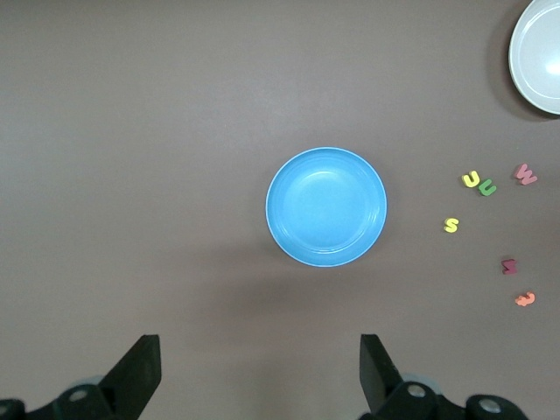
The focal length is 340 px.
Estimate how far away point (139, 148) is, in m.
0.56
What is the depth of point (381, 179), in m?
0.57
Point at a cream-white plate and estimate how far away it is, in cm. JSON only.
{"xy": [542, 53], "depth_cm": 52.7}
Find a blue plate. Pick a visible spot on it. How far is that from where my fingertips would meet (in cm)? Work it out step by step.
Where the fingertips would meet: at (261, 342), depth: about 16.4 cm
Blue plate: at (325, 206), depth: about 57.2 cm
Forward = object depth - fingertip depth = 57.2 - 16.4 = 40.8 cm
Right of the fingertips: about 8.2 cm
Down from the fingertips: about -7.4 cm
Straight-line distance = sqrt(forward^2 + right^2 + down^2) = sqrt(40.8^2 + 8.2^2 + (-7.4)^2) = 42.3 cm
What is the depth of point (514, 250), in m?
0.58
